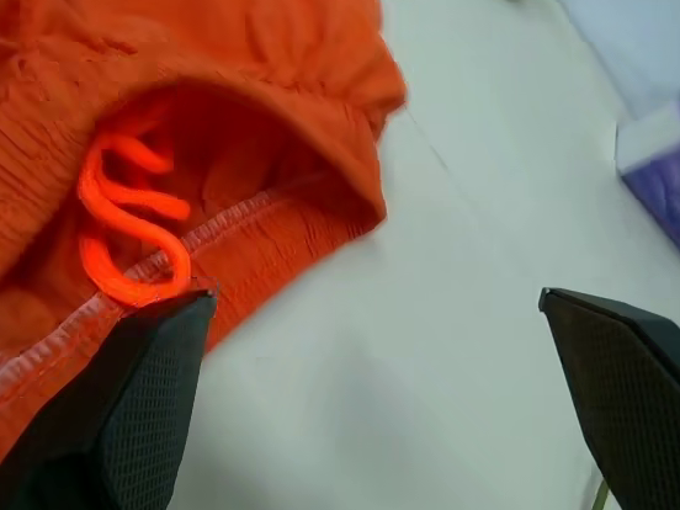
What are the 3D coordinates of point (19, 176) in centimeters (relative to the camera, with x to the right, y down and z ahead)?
(-6.7, -1.6, 9.9)

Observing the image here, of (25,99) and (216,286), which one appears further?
(216,286)

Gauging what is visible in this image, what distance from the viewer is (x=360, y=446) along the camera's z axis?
0.159 meters

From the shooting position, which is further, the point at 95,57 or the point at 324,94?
the point at 324,94

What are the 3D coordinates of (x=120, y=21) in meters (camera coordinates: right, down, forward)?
(-0.057, -0.060, 0.124)

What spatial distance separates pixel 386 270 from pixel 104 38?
12.7 centimetres

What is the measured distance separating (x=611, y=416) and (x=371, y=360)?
103mm

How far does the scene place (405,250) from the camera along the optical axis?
0.212m

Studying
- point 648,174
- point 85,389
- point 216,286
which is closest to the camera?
point 85,389

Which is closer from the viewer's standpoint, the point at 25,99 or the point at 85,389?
the point at 85,389

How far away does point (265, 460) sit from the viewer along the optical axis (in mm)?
137

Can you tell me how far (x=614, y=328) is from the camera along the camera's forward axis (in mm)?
79

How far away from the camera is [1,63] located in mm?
104

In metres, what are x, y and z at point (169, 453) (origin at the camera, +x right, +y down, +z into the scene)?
(-0.027, 0.031, 0.076)

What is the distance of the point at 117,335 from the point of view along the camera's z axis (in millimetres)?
75

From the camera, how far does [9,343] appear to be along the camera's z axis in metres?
0.100

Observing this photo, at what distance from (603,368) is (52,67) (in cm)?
12.6

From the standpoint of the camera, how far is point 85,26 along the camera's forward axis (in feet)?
0.379

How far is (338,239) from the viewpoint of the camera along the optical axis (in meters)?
0.178

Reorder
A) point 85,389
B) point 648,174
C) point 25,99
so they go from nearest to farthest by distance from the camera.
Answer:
point 85,389
point 25,99
point 648,174

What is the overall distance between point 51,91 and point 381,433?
0.453 feet

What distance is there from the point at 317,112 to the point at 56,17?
7.4cm

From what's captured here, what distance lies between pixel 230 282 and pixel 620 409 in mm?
101
